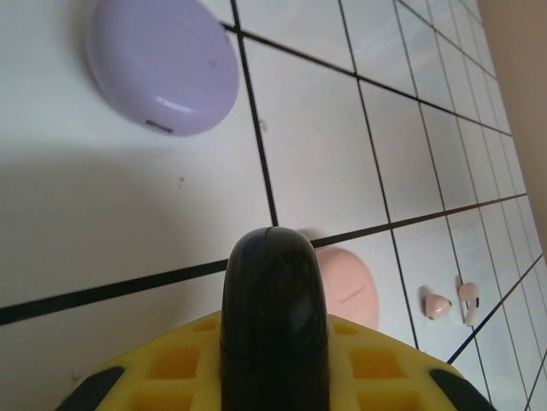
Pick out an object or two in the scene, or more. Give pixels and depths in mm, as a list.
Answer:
- black case (273, 317): 57 mm

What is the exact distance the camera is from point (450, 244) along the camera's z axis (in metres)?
0.276

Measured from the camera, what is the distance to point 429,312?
0.215 meters

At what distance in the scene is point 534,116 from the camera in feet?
1.968

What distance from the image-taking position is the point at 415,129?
0.273 m

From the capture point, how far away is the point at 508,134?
542 mm

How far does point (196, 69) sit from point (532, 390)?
44.9cm

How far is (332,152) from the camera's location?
18.4 centimetres

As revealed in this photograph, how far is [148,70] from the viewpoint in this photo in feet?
0.315

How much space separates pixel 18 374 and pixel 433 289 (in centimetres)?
23.6

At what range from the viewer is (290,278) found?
61mm

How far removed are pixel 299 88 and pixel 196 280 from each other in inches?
4.47

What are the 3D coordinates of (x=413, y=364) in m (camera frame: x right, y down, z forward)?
(0.026, 0.029, 0.063)

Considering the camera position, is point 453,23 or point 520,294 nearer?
point 520,294

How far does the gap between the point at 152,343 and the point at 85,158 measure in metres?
0.058

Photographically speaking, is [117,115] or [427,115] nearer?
[117,115]

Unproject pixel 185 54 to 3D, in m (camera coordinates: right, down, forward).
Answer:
(-0.027, -0.047, 0.104)

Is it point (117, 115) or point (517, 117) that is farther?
point (517, 117)
